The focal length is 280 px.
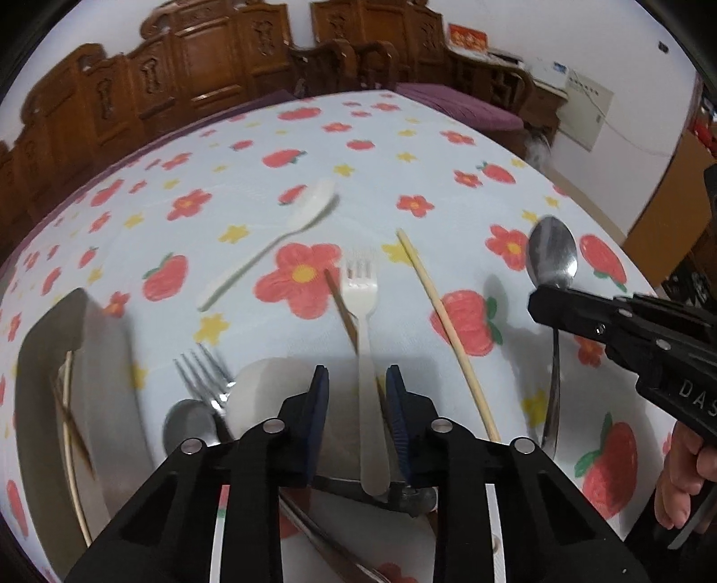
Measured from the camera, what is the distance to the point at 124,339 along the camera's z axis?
15.0 cm

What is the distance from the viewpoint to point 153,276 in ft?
0.633

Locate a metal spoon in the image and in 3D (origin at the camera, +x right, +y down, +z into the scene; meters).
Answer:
(188,425), at (-0.099, 0.071, 0.127)

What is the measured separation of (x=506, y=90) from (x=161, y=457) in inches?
56.81

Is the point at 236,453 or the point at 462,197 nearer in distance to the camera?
the point at 236,453

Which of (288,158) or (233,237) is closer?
(233,237)

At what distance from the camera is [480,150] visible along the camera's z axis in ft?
1.080

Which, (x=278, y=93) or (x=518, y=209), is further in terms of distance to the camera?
(x=278, y=93)

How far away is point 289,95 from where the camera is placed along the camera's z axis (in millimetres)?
814

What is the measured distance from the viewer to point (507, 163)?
1.026 feet

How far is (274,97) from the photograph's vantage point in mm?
819

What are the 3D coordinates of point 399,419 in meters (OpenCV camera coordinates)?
(0.014, 0.040, 0.089)

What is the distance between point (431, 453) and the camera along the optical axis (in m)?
0.071

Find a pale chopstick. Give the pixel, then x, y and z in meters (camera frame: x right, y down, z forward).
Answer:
[448,323], at (0.058, 0.012, 0.170)

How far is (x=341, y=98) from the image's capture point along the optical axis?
1.497ft

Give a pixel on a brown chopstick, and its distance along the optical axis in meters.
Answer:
(342,309), 0.177 meters

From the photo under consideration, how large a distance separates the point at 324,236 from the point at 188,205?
0.171 m

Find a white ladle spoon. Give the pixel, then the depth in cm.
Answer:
(265, 385), 12.9 cm

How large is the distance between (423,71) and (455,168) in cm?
123.2

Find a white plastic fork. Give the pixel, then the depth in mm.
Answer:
(365,314), 174 mm

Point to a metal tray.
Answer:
(96,358)

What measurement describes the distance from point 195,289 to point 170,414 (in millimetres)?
96

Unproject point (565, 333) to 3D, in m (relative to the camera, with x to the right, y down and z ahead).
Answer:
(0.159, 0.022, 0.167)
